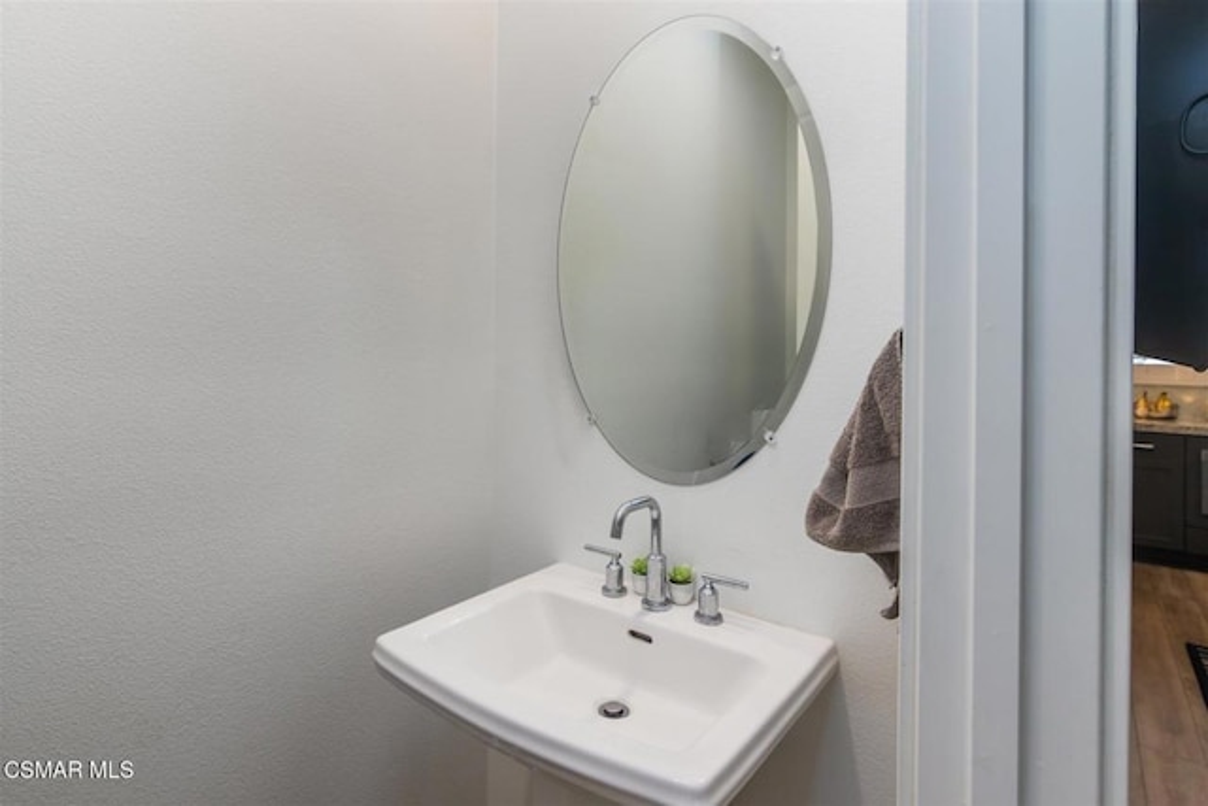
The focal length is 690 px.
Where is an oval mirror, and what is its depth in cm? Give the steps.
Pixel: (695, 251)
Edges: (680, 482), (706, 17)
Span in pixels = sqrt((706 - 680)^2 + (482 - 17)^2) = 466 px
Actual span: about 85.0 cm
Depth = focal length * actual span / span in pixels = 690 * 85.0 / 466 = 125.9 cm
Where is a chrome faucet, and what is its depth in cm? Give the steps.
Pixel: (655, 550)
Edges: (635, 499), (663, 608)
Span in pixels = sqrt((663 - 635)^2 + (608 - 499)^2) = 113 px
Actual span: about 19.7 cm
Depth = focal length * actual span / span in pixels = 690 * 19.7 / 113 = 120.3 cm
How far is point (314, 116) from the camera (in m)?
1.23
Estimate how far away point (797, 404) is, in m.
1.14
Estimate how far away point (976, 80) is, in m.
0.49
